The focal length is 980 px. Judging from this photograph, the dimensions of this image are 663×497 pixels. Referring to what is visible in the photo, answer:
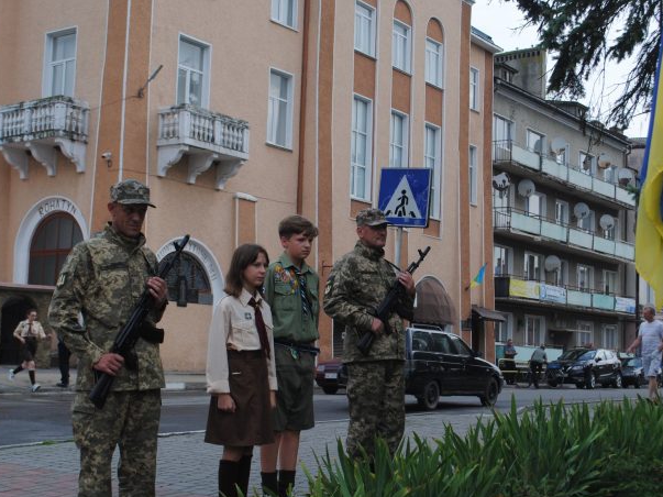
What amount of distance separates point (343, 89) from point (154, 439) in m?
26.6

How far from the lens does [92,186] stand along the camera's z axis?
2490 cm

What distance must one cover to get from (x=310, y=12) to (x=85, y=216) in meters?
9.96

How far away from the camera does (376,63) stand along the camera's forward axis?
108 feet

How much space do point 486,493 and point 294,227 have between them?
275 centimetres

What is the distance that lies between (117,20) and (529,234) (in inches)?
982

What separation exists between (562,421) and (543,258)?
43763 millimetres

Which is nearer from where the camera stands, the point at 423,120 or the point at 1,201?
the point at 1,201

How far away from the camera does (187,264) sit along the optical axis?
85.6 feet

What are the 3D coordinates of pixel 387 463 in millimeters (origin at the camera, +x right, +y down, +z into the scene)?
(260, 994, 4554)

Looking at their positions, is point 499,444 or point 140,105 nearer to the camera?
point 499,444

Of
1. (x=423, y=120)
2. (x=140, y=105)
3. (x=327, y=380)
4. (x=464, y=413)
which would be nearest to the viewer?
(x=464, y=413)

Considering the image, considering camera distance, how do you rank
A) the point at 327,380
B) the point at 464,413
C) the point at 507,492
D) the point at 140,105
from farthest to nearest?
the point at 140,105 > the point at 327,380 > the point at 464,413 > the point at 507,492

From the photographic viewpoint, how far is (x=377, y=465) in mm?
4516

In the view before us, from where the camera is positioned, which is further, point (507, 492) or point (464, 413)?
point (464, 413)

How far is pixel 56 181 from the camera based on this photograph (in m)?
25.8

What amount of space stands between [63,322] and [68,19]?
22666mm

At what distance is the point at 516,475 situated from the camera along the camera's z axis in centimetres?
498

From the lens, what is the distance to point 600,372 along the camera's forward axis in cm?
3787

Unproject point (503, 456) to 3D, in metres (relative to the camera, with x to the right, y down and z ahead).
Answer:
(0.91, 1.10, 5.20)

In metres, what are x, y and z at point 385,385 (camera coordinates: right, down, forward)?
(0.37, 0.94, 6.74)

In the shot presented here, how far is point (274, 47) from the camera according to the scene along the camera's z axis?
94.8 ft

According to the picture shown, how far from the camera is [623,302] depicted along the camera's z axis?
5407cm
